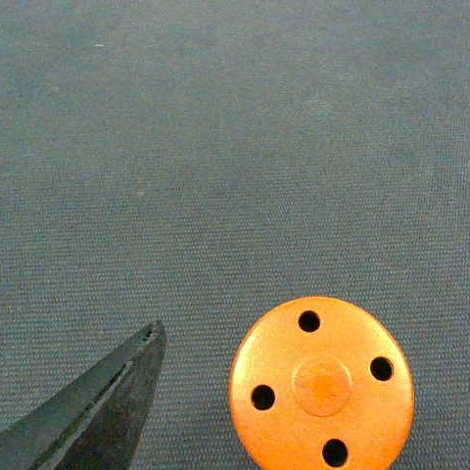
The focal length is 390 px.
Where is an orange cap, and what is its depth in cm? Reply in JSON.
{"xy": [322, 383], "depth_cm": 8.8}
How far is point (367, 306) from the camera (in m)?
0.18
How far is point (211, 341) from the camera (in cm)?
16.9
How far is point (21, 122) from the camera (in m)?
0.24
